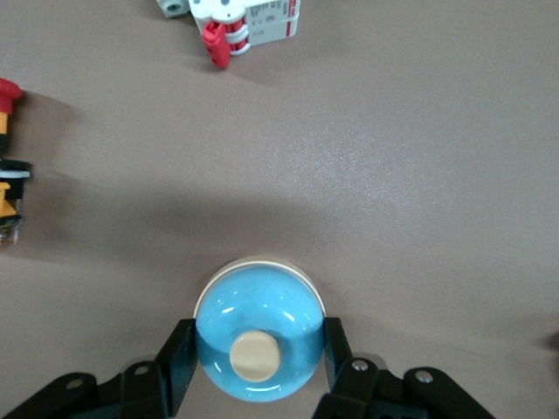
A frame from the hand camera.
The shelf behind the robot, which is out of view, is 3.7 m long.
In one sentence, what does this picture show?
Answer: A black gripper is around a shiny round light blue object with a cream knob on a grey surface, with a few other colourful items at the edges of the view.
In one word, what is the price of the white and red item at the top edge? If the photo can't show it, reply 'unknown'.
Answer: Unknown
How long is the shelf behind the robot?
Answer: The shelf is 3.7 m long.
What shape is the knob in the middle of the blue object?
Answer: The knob is round.
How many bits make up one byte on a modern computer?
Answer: Eight bits
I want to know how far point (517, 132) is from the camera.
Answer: Estimated at 16.8 centimeters.
